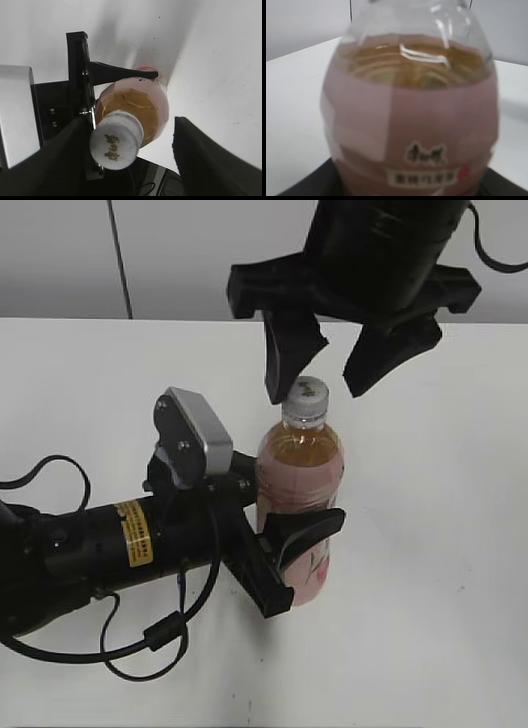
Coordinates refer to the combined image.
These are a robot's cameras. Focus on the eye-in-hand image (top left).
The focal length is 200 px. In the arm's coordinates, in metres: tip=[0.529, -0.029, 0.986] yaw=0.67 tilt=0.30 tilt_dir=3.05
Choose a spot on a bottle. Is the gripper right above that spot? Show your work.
Bottle: pixel (134, 106)
Going straight down, the gripper lands at: (130, 132)
Offset right in the image ≈ -0.001 m
Offset up in the image ≈ 0.010 m
Image right, in the arm's axes = (cos(yaw), sin(yaw)) = (cos(0.67), sin(0.67)) = (0.784, 0.621)
Image up, in the arm's axes = (-sin(yaw), cos(yaw)) = (-0.621, 0.784)
Move = offset right × image right + offset up × image up = -0.001 × (0.784, 0.621) + 0.010 × (-0.621, 0.784) = (-0.007, 0.007) m
Target = tip + move = (0.529, -0.029) + (-0.007, 0.007) = (0.522, -0.022) m
Distance to move = √((-0.007)² + 0.007²) = 0.010 m
Lined up (within 0.02 m)? 0.010 < 0.02, so yes
